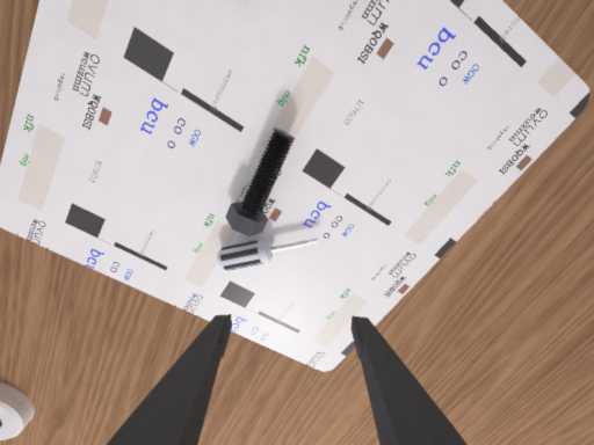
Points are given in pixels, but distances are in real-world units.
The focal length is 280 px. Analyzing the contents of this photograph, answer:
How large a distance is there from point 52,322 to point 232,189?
0.265m

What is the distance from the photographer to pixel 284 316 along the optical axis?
0.320 metres

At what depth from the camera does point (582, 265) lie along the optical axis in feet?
0.989

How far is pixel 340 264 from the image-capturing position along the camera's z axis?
294 millimetres

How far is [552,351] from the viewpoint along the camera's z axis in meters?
0.352

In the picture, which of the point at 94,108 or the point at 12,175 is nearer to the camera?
the point at 94,108

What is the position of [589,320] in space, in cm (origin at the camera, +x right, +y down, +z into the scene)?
(34.5, 11.5, 33.2)

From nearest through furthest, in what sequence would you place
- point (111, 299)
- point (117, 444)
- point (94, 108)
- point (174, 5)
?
point (117, 444) < point (174, 5) < point (94, 108) < point (111, 299)

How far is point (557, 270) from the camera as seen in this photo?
0.994ft

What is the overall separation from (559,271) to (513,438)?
29.9 cm

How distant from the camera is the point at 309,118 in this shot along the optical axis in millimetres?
236

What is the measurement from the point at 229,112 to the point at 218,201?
0.079 meters

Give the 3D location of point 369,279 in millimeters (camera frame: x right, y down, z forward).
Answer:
(78, 62, 302)

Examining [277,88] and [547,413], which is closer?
[277,88]

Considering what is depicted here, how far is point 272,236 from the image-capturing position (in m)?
0.280

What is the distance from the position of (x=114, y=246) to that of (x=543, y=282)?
45.4 centimetres

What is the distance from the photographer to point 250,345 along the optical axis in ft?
1.107
